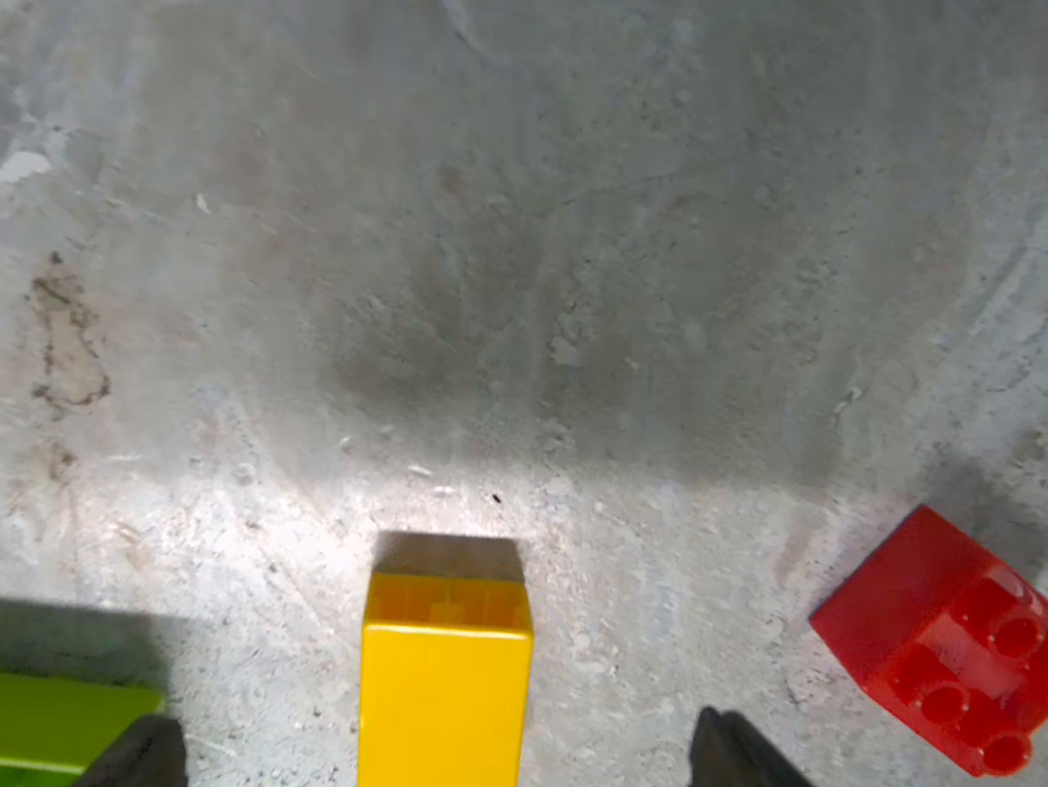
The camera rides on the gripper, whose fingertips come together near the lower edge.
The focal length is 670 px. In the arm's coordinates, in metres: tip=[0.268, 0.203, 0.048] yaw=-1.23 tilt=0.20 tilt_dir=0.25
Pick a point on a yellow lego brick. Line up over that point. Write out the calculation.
Yellow lego brick: at (444, 630)
Spot straight below the gripper: (428, 614)
Offset right in the picture ≈ 0.003 m
Offset up in the picture ≈ -0.002 m
Picture right, in the arm's axes = (cos(yaw), sin(yaw)) = (cos(-1.23), sin(-1.23)) = (0.334, -0.942)
Picture up, in the arm's axes = (-sin(yaw), cos(yaw)) = (0.942, 0.334)
Move = offset right × picture right + offset up × picture up = 0.003 × (0.334, -0.942) + (-0.002) × (0.942, 0.334) = (-0.001, -0.003) m
Goal = tip + move = (0.268, 0.203) + (-0.001, -0.003) = (0.267, 0.200) m
Length of the move = √((-0.001)² + (-0.003)²) = 0.003 m
Lined up to begin with (within 0.02 m)? 0.003 < 0.02, so yes
